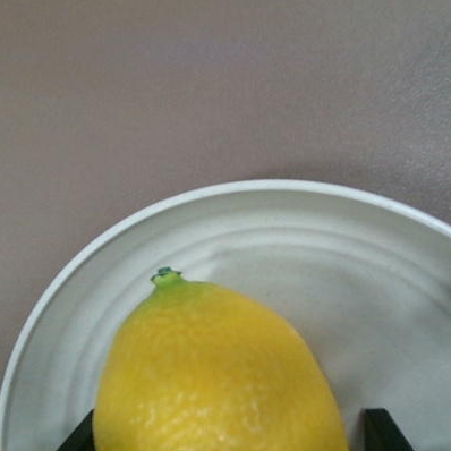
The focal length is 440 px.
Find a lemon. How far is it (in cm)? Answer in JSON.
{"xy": [218, 425], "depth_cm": 9.4}
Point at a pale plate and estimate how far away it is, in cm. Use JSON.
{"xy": [419, 323], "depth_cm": 13.6}
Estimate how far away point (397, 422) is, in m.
0.138
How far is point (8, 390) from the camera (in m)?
0.149
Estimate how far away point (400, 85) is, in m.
0.139
